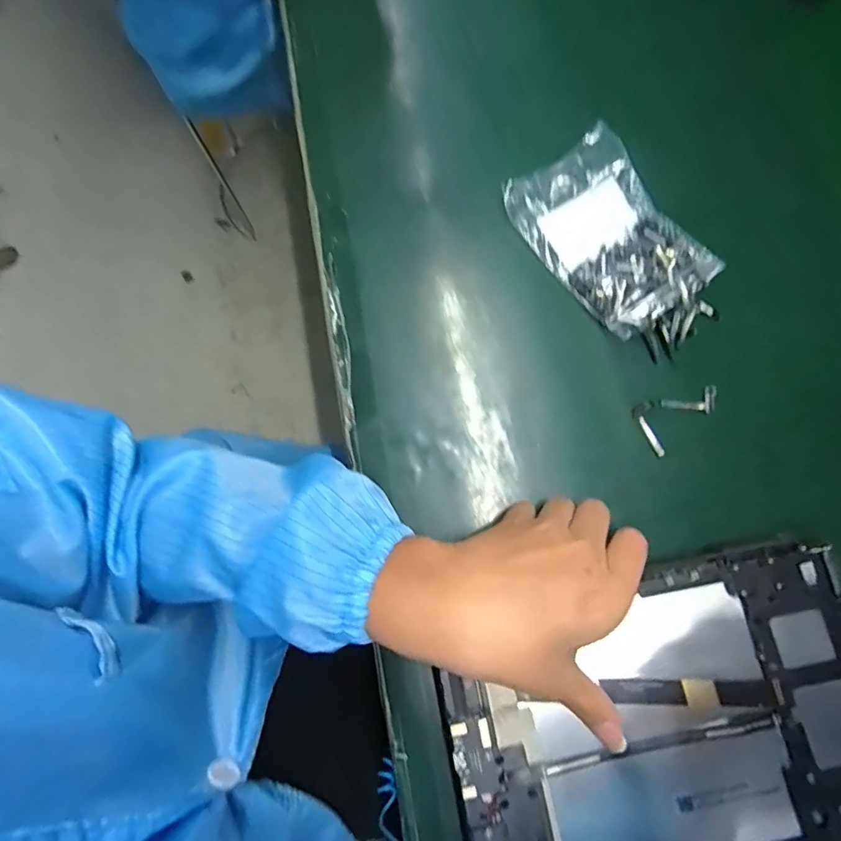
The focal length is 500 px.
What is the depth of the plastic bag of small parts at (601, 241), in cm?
35.9
